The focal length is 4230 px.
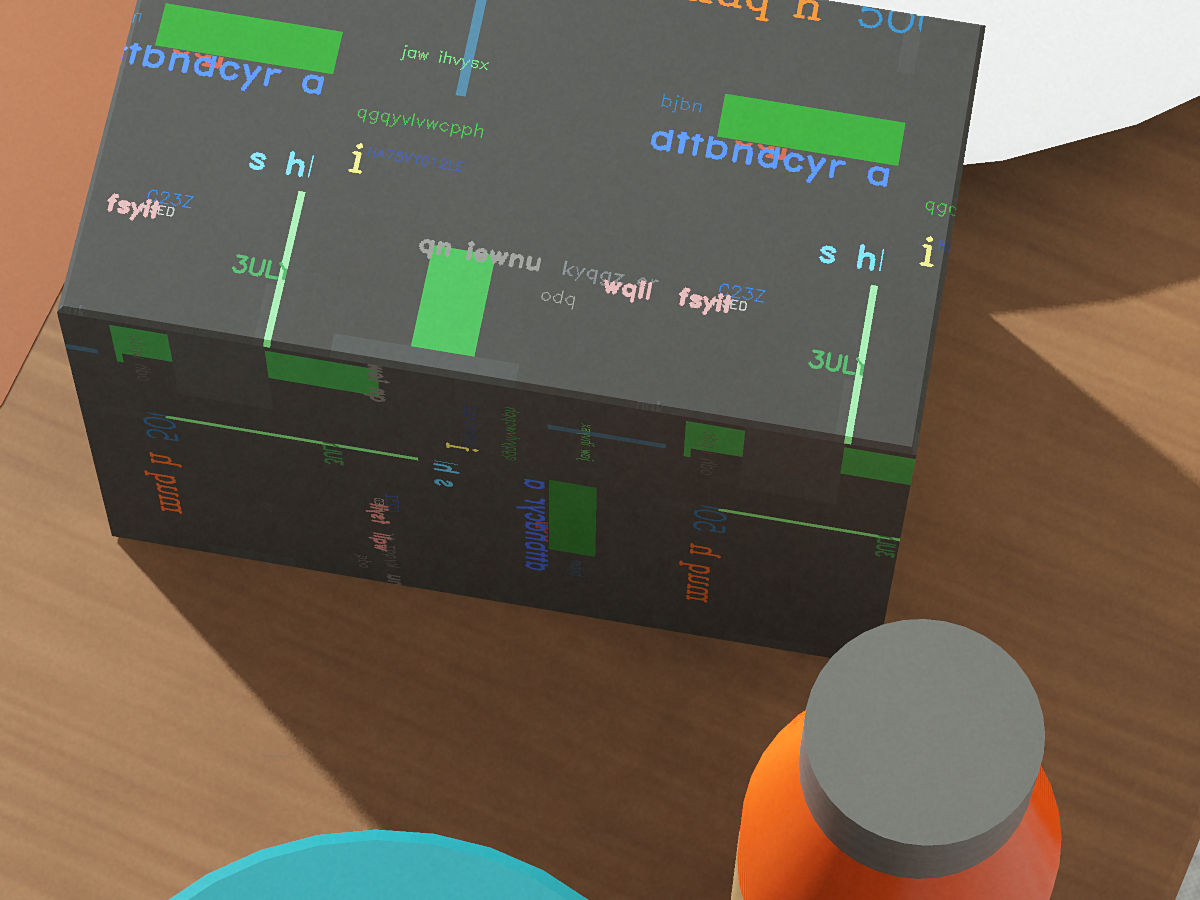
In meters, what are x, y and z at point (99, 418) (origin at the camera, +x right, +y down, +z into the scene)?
(-0.075, -0.005, 0.631)

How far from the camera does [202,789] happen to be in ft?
2.155

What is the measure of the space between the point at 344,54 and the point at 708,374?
0.073m

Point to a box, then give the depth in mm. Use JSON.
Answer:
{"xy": [527, 297], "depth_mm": 600}

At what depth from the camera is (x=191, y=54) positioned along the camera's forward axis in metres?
0.615

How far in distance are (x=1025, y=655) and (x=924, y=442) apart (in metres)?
0.040

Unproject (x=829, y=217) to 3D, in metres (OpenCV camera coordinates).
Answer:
(0.033, -0.033, 0.605)

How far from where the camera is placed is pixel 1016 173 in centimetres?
70.2

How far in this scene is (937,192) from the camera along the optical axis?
607 mm

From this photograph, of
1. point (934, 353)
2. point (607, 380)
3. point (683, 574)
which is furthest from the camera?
point (934, 353)

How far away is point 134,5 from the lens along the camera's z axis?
713 millimetres

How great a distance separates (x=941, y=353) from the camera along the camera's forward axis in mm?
689

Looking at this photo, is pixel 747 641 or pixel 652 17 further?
pixel 747 641

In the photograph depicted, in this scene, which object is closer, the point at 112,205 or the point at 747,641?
the point at 112,205

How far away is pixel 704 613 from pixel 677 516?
1.44 inches

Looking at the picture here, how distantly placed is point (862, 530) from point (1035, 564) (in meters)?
0.064

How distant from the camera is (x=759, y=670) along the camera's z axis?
66.6 cm

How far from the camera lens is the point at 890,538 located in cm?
61.9
